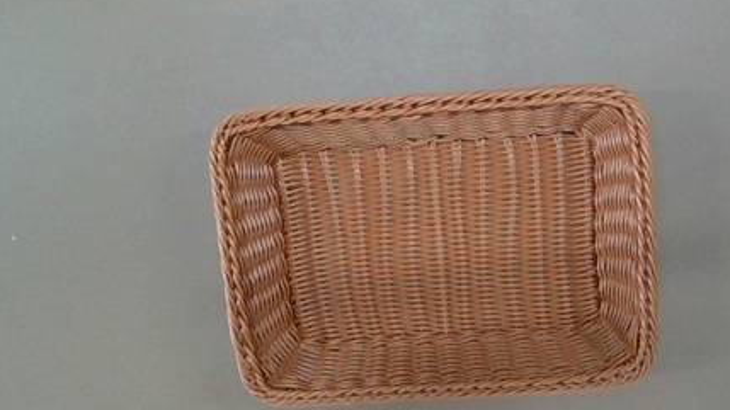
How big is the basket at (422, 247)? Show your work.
True span ≈ 34.1 cm
Opposite edges: (224, 260), (653, 232)
Span in the image = sqrt((653 - 224)^2 + (260 - 232)^2) = 430 px
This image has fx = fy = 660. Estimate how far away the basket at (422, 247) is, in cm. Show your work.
Depth = focal length * true span / span in the image = 660 * 34.1 / 430 = 52.3 cm
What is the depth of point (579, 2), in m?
0.55
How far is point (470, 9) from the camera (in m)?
0.55
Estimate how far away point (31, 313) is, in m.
0.60
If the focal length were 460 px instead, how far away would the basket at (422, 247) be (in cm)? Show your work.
Depth = focal length * true span / span in the image = 460 * 34.1 / 430 = 36.5 cm
